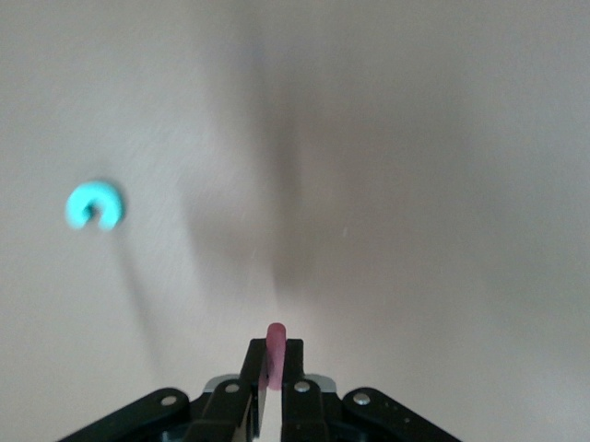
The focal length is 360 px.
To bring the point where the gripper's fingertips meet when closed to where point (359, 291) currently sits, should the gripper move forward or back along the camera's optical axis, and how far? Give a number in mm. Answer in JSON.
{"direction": "forward", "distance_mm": 50}

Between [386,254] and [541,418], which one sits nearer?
[386,254]

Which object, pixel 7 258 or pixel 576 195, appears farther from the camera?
pixel 576 195

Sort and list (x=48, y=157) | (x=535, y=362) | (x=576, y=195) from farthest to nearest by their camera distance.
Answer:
1. (x=535, y=362)
2. (x=576, y=195)
3. (x=48, y=157)

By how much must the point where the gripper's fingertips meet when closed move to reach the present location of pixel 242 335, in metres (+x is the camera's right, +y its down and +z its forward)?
(-0.022, 0.004, 0.048)

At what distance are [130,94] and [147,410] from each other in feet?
0.48

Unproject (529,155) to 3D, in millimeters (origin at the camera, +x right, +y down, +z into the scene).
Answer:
(136, -41, 208)

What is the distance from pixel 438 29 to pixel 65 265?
0.24 metres

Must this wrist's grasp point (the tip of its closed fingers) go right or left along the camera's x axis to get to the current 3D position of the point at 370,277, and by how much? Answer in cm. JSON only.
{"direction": "right", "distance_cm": 5.3}

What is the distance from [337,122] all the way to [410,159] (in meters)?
0.05

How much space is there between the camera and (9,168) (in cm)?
17.9

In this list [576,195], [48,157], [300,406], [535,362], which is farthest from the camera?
[535,362]

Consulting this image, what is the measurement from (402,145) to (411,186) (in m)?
0.02

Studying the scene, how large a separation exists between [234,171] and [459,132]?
0.418 ft

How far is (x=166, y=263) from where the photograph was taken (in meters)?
0.20

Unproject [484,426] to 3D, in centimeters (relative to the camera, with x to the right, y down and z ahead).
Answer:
(12.9, 14.0, 24.6)

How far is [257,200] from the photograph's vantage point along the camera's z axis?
19.6 cm

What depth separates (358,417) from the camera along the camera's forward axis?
0.10 meters

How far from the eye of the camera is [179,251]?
0.20 metres

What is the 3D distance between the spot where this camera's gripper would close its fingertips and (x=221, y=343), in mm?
59

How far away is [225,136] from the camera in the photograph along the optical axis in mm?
187

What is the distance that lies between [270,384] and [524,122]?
19.8cm

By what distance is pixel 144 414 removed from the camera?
0.10 metres

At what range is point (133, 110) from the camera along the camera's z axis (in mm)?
179

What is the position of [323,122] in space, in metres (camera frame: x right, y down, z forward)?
(0.013, -0.055, 0.191)

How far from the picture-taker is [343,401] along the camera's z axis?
110mm

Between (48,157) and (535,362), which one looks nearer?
(48,157)
